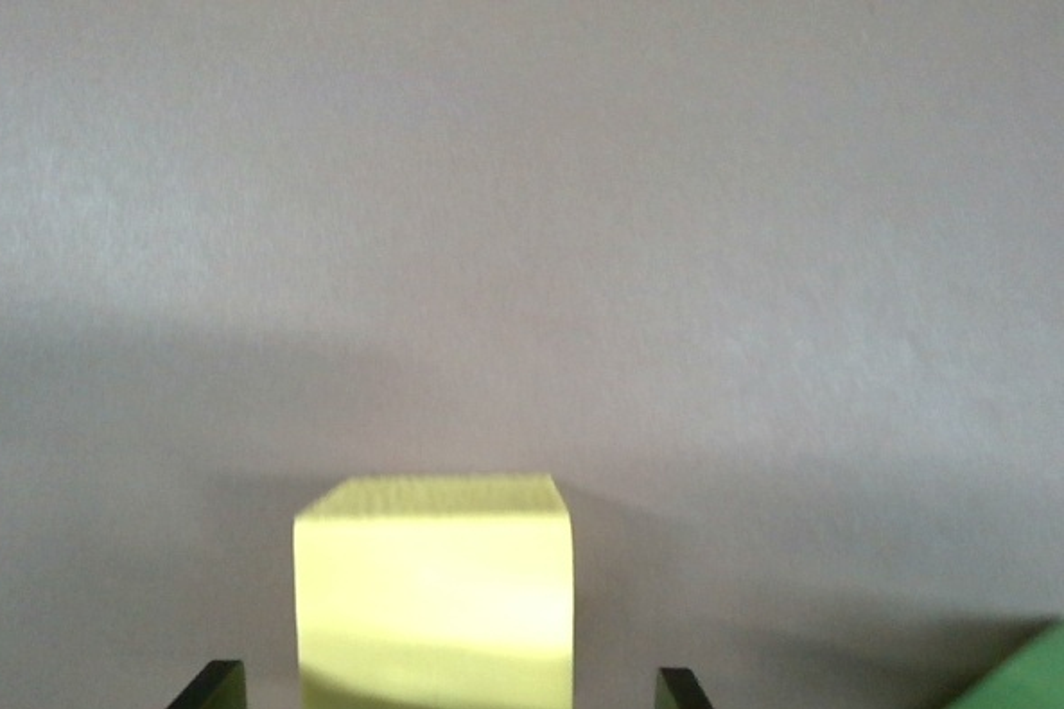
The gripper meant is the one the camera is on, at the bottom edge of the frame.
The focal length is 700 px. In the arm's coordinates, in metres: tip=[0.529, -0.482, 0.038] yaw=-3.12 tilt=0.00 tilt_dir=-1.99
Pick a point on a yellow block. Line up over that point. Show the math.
Yellow block: at (436, 578)
Going straight down, the gripper lands at: (451, 701)
Offset right in the picture ≈ -0.001 m
Offset up in the picture ≈ 0.036 m
Picture right, in the arm's axes = (cos(yaw), sin(yaw)) = (cos(-3.12), sin(-3.12)) = (-1.000, -0.022)
Picture up, in the arm's axes = (-sin(yaw), cos(yaw)) = (0.022, -1.000)
Move = offset right * picture right + offset up * picture up = -0.001 * (-1.000, -0.022) + 0.036 * (0.022, -1.000) = (0.002, -0.036) m
Goal = tip + move = (0.529, -0.482) + (0.002, -0.036) = (0.531, -0.518) m
Distance to move = sqrt(0.002^2 + (-0.036)^2) = 0.036 m
Lined up already (within 0.02 m)? 0.036 >= 0.02, so no
